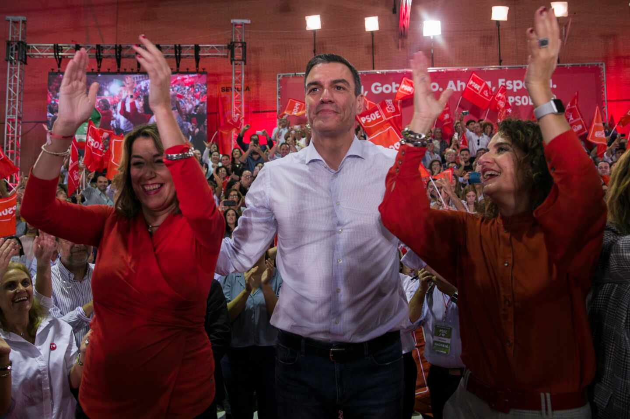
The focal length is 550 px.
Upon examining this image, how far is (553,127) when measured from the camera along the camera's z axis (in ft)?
4.81

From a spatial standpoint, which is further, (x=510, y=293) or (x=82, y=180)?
(x=82, y=180)

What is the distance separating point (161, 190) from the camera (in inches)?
72.4

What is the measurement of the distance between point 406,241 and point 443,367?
6.48ft

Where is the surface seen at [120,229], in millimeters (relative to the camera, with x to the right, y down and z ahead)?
(-650, 68, 1849)

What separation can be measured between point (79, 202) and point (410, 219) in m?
6.83

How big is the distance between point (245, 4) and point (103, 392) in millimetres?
13749

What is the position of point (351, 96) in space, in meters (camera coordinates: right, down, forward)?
(0.14, -0.43, 2.08)

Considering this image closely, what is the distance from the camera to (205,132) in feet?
40.9

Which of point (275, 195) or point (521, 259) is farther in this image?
point (275, 195)

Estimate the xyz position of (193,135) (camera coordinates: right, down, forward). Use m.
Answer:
(-2.77, -1.69, 12.55)

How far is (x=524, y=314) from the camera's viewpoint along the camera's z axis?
163 centimetres

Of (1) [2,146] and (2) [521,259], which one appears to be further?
(1) [2,146]

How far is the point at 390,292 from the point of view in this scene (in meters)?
1.95

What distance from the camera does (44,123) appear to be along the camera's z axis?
44.5 ft

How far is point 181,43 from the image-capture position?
46.3ft

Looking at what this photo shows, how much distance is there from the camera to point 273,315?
6.69ft

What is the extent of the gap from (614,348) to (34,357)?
243cm

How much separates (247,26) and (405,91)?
199 inches

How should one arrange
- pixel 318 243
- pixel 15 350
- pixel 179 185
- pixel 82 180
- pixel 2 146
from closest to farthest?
pixel 179 185, pixel 318 243, pixel 15 350, pixel 82 180, pixel 2 146

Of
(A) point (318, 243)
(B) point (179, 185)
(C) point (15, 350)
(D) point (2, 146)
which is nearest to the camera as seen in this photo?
(B) point (179, 185)

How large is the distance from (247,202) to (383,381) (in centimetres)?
81

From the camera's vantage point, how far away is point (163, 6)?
14227 millimetres
